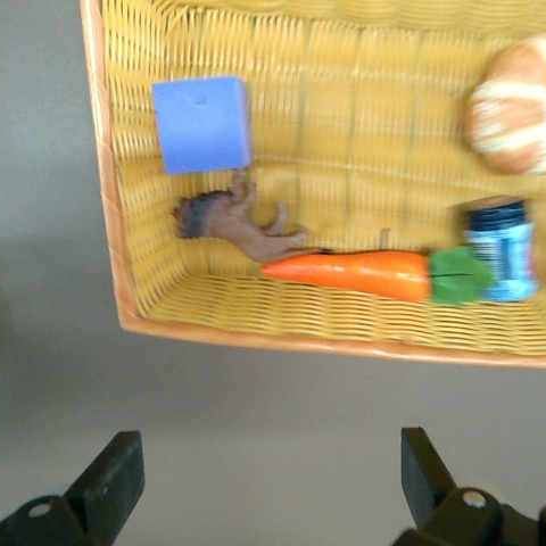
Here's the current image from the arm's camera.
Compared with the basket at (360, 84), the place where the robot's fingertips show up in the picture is lower.
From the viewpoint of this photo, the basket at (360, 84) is 35.1cm away.
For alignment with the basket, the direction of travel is right.
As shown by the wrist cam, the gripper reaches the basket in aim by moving up.
